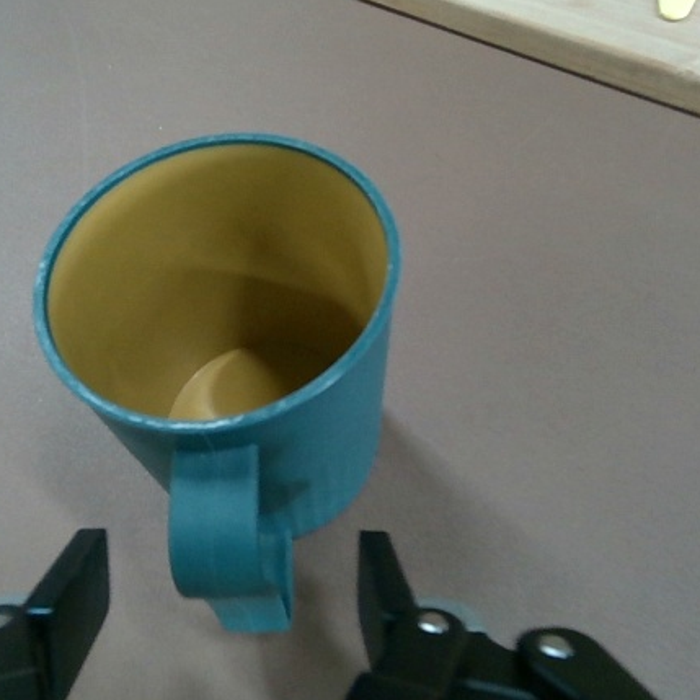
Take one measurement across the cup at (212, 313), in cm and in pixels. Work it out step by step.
True size ≈ 10.7 cm
Opposite edges: (179, 589), (235, 134)
Apparent size = √((235 - 179)² + (589 - 134)²) = 458 px
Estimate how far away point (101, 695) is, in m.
0.18
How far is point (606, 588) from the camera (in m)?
0.18
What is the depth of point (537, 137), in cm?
28.6
